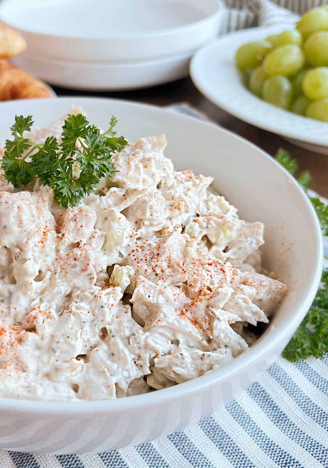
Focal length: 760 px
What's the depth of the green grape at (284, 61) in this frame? 481 mm
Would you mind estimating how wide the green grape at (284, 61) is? 19 mm
